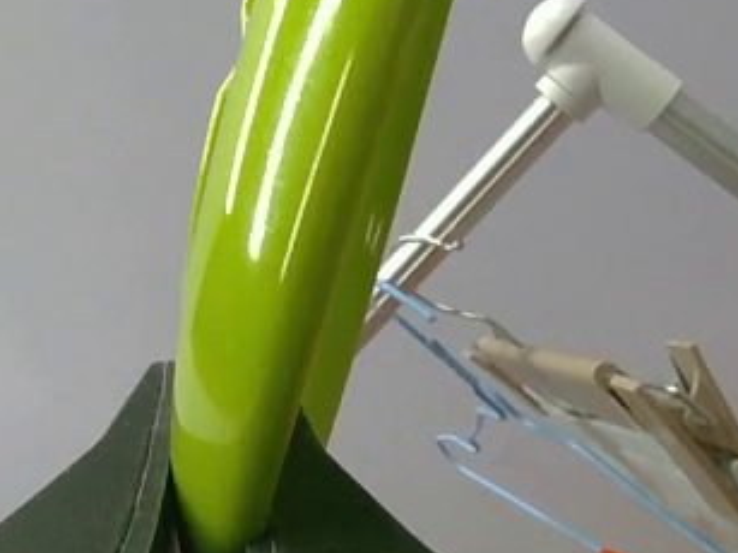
Let me know the depth of the spot at (x=669, y=395). Answer in a sentence. From the viewpoint of this photo, the spot at (x=669, y=395) is 298 millimeters away.
Checking: how far is the spot at (x=402, y=371) from my camera right now? Answer in a sentence. The distance from the camera to the spot at (x=402, y=371) comes out to 686 millimeters.
How far would I have to move to get from the spot at (x=669, y=395) to the spot at (x=402, y=371) in a straight line? Answer in a sentence. Taking depth into account, the spot at (x=669, y=395) and the spot at (x=402, y=371) are 396 millimeters apart.
Find the real distance, not the image one, between the spot at (x=676, y=97) and the spot at (x=539, y=316). Answer in a sentence. Measured point to point, the spot at (x=676, y=97) and the spot at (x=539, y=316) are 281 millimeters apart.
What's the 3D distance the spot at (x=486, y=256) to the spot at (x=171, y=215)? Answer in a sentence. The distance from the spot at (x=486, y=256) to the spot at (x=171, y=215) is 229 millimeters.
